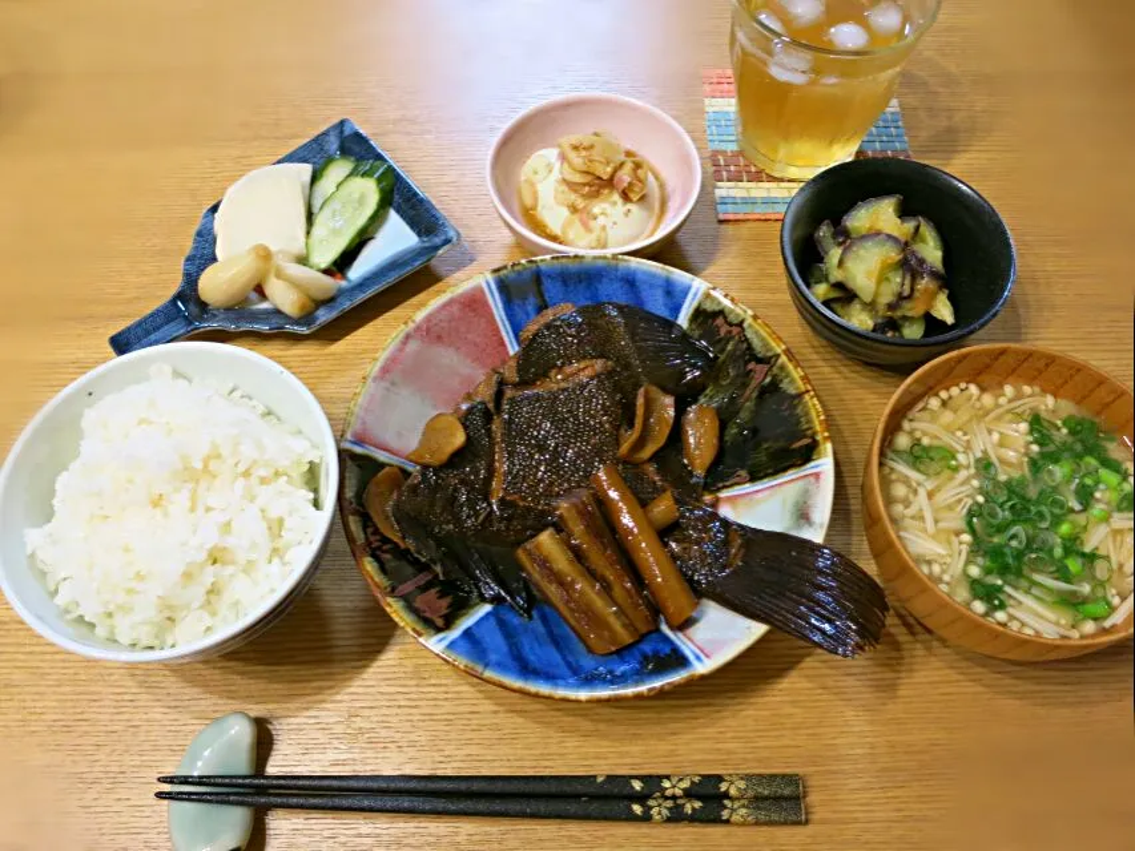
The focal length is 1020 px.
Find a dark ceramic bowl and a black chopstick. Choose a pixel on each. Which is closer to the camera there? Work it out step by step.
Dark ceramic bowl: pixel (956, 228), depth ~ 44.1 cm
Black chopstick: pixel (530, 805), depth ~ 35.9 cm
Compare the depths: 35.9 < 44.1
Closer: black chopstick
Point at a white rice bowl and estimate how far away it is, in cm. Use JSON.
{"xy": [177, 512], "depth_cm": 37.6}
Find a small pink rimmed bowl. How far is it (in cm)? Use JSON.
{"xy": [590, 120], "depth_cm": 51.5}
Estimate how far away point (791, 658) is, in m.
0.391
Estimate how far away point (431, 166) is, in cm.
53.8
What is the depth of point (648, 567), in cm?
37.8
